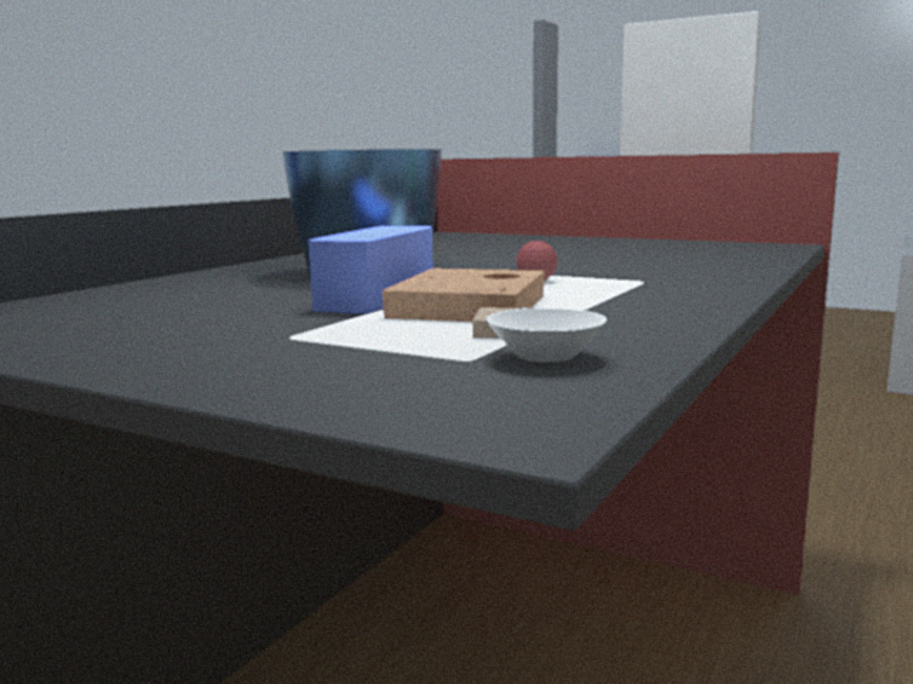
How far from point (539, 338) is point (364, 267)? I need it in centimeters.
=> 31.1
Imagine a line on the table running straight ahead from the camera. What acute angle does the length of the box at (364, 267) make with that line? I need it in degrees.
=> 20
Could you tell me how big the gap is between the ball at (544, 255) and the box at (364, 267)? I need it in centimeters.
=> 11.7
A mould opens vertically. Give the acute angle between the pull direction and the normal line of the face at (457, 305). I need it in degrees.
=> 90
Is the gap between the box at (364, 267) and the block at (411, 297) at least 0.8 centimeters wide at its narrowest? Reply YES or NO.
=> YES.
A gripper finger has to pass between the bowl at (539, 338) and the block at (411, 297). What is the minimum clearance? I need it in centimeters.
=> 8.7
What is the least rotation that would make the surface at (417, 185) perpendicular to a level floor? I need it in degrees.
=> 7
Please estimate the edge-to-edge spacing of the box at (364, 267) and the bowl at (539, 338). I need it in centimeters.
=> 22.5
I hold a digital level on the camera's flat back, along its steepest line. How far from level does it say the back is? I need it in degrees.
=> 77
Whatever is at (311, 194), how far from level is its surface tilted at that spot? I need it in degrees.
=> 82
